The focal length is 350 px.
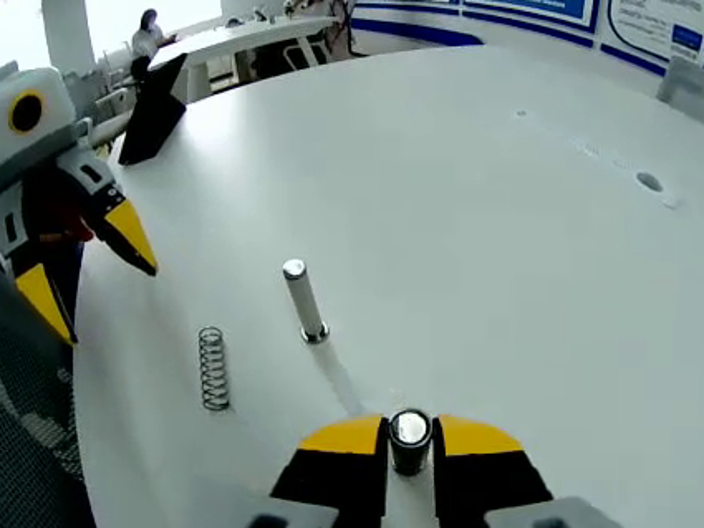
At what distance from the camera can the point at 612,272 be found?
0.214 meters

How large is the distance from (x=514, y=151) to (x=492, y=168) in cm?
5.5

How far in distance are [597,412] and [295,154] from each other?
0.374 m

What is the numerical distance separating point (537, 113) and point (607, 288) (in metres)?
0.355

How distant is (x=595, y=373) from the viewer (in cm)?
16.3

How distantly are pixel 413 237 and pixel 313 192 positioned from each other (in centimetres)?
11.1

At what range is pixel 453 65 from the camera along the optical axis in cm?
65.4

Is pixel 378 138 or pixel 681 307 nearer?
pixel 681 307

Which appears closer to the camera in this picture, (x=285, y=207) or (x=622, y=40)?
(x=285, y=207)

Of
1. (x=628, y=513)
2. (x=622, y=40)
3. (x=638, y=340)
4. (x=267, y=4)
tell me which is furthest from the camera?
(x=267, y=4)

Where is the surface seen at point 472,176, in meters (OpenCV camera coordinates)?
(0.117, -0.086, 0.319)

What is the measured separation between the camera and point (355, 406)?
17.5cm

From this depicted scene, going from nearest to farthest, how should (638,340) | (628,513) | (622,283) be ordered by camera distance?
(628,513) < (638,340) < (622,283)

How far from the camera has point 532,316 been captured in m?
0.199

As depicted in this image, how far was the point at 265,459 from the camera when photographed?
0.157 m

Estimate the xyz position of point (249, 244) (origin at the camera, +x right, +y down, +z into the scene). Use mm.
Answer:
(-85, -16, 278)

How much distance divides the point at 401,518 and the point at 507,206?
25.7 cm

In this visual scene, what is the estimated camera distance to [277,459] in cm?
15.7

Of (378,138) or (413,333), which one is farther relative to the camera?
(378,138)

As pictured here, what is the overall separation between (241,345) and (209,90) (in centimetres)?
270.0

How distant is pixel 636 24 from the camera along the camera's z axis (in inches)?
43.35

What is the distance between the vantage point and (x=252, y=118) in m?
0.497

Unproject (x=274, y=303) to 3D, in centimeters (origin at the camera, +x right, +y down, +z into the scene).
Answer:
(-5.3, 2.7, 23.2)
